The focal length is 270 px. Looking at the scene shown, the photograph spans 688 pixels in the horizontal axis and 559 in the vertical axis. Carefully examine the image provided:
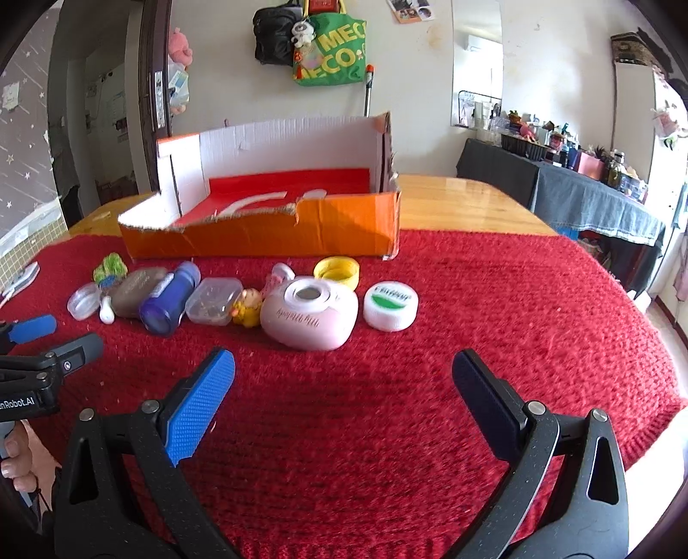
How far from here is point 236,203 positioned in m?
0.339

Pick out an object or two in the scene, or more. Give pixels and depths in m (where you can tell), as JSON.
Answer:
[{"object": "clear small box", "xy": [212, 301]}, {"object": "white-green cap", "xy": [390, 307], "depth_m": 0.147}, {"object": "yellow ring", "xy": [338, 270]}]

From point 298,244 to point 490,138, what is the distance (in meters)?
1.318

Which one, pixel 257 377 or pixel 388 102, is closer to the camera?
pixel 257 377

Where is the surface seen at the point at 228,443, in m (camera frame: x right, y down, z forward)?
(-0.049, 0.074, 0.091)

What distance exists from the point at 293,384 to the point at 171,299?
93mm

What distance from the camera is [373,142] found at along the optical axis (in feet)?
1.121

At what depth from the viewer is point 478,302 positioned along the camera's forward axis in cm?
16.6

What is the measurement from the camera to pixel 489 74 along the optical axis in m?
0.941

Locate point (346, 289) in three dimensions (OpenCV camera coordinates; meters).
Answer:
(0.003, 0.009, 0.149)

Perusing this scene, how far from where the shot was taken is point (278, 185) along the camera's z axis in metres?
0.378

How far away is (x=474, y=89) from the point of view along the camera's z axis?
1.014 meters

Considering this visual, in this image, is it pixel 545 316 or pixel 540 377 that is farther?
pixel 545 316

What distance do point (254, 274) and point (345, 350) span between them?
0.100m

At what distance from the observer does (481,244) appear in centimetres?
23.8

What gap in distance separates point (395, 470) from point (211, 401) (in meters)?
0.076

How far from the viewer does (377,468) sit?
84 millimetres

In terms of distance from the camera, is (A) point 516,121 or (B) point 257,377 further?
(A) point 516,121
